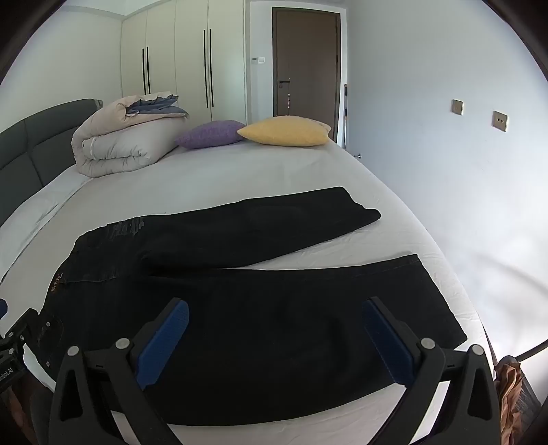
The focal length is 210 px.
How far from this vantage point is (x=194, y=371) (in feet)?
0.677

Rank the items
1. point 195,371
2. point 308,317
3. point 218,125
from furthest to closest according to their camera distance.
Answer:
1. point 218,125
2. point 308,317
3. point 195,371

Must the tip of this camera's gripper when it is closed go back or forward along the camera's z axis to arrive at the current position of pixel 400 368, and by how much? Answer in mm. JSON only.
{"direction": "back", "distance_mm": 68}

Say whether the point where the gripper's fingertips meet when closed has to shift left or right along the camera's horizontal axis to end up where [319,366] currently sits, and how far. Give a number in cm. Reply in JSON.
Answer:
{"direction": "right", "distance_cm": 5.4}

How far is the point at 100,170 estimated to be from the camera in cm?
91.1

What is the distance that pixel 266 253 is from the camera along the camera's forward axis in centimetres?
37.1

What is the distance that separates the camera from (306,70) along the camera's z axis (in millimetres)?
2460

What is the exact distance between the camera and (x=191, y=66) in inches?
80.68

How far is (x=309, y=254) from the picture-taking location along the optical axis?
373 millimetres

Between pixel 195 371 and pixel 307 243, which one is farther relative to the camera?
pixel 307 243

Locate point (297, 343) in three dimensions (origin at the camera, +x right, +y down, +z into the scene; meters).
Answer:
(0.030, 0.139, 0.243)

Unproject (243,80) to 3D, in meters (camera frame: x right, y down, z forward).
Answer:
(-0.456, -2.296, 2.417)

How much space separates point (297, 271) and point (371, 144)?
241.5 cm

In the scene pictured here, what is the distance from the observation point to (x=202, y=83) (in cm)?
228.6

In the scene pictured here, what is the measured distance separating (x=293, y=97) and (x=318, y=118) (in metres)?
0.565

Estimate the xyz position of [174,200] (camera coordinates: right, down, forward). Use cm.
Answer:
(-30.4, -10.9, 57.6)

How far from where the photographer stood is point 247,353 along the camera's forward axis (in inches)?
9.11

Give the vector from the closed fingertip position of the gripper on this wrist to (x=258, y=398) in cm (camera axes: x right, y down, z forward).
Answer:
(-1.9, 14.9, 5.5)

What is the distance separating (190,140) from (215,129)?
0.161 meters

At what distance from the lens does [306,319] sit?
26.9 cm

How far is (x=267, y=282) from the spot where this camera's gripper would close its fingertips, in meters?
0.194

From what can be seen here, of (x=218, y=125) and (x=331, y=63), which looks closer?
(x=218, y=125)

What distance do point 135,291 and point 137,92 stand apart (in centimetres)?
338.9

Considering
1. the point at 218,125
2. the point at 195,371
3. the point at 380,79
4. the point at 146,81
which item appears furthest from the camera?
the point at 146,81

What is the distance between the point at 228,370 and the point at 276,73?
3474 millimetres

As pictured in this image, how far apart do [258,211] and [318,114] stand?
331.3 centimetres
